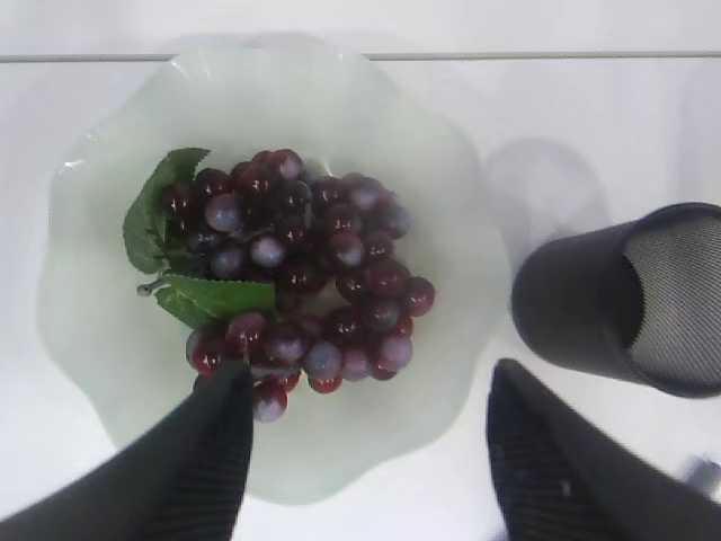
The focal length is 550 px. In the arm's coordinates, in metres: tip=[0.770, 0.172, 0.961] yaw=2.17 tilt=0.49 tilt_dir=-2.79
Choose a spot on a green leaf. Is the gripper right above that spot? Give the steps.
Green leaf: at (196, 301)
Going straight down, the gripper lands at: (329, 351)
Error right in the image ≈ -0.060 m
Error up in the image ≈ 0.023 m
Image right, in the arm's axes = (cos(yaw), sin(yaw)) = (cos(2.17), sin(2.17)) = (-0.564, 0.826)
Image up, in the arm's axes = (-sin(yaw), cos(yaw)) = (-0.826, -0.564)
Move = error right · image right + error up · image up = -0.060 · (-0.564, 0.826) + 0.023 · (-0.826, -0.564) = (0.015, -0.063) m
Goal = tip + move = (0.770, 0.172) + (0.015, -0.063) = (0.785, 0.109) m
Distance to move = √(0.015² + (-0.063)²) = 0.065 m
Lined up (within 0.02 m)? 0.065 ≥ 0.02, so no
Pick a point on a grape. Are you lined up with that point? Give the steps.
Grape: at (223, 214)
Going straight down, the gripper lands at: (329, 351)
Error right in the image ≈ -0.049 m
Error up in the image ≈ 0.063 m
Image right, in the arm's axes = (cos(yaw), sin(yaw)) = (cos(2.17), sin(2.17)) = (-0.564, 0.826)
Image up, in the arm's axes = (-sin(yaw), cos(yaw)) = (-0.826, -0.564)
Move = error right · image right + error up · image up = -0.049 · (-0.564, 0.826) + 0.063 · (-0.826, -0.564) = (-0.024, -0.076) m
Goal = tip + move = (0.770, 0.172) + (-0.024, -0.076) = (0.746, 0.096) m
Distance to move = √((-0.024)² + (-0.076)²) = 0.080 m
Lined up (within 0.02 m)? 0.080 ≥ 0.02, so no
